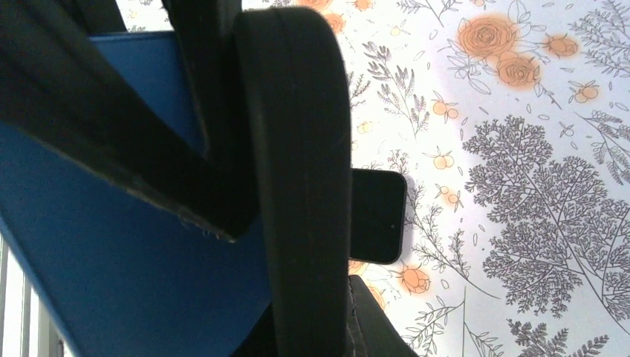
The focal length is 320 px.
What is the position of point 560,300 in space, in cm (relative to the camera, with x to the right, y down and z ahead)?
(16.0, 7.8, 20.7)

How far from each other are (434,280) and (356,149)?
0.389ft

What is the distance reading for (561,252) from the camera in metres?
0.214

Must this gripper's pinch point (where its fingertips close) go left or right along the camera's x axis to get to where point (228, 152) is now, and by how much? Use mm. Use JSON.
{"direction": "left", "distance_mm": 20}

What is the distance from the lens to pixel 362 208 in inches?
9.69

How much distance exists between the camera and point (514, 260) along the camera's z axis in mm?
219

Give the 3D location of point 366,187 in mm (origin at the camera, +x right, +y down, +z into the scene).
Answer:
(39, 5, 250)

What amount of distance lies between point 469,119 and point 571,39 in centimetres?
10.5

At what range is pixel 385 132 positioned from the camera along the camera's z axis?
0.269 metres

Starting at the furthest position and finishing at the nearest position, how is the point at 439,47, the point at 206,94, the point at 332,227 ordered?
the point at 439,47, the point at 206,94, the point at 332,227

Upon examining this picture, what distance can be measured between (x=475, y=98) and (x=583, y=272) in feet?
0.475

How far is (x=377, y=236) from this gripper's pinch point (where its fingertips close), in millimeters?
148

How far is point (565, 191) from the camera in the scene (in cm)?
22.4

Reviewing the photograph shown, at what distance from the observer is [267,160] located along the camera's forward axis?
3.6 cm

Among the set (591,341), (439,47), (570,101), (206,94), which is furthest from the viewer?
(439,47)

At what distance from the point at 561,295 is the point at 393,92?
19.2 centimetres

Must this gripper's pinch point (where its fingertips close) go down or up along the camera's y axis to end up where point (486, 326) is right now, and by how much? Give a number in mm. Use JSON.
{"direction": "down", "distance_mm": 63}

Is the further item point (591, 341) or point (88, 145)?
point (591, 341)

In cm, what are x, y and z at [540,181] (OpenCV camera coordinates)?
(16.3, 0.0, 23.0)

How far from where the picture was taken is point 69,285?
2.46 inches

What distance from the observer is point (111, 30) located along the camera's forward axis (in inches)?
3.22

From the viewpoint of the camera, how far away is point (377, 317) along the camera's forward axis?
0.221 ft

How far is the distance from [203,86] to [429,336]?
8.80 inches

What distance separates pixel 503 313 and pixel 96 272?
9.29 inches

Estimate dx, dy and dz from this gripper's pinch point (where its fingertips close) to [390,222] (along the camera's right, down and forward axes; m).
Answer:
(0.053, -0.004, 0.142)

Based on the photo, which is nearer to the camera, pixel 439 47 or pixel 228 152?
pixel 228 152

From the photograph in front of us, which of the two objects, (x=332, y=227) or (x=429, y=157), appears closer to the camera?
(x=332, y=227)
